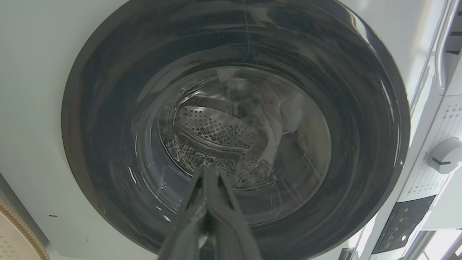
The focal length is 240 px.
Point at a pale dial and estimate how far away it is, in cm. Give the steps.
Position in the image: (448, 155)
Opposite edges: (434, 169), (461, 141)
Apparent size = √((461 - 434)² + (169 - 141)²) = 39 px
Actual size ≈ 5.8 cm
Depth = focal length × actual size / apparent size = 240 × 5.8 / 39 = 35.7 cm
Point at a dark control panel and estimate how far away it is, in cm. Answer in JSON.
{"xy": [404, 222], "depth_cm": 48.6}
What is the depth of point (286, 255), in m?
0.464
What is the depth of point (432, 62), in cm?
31.3
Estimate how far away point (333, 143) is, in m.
0.340
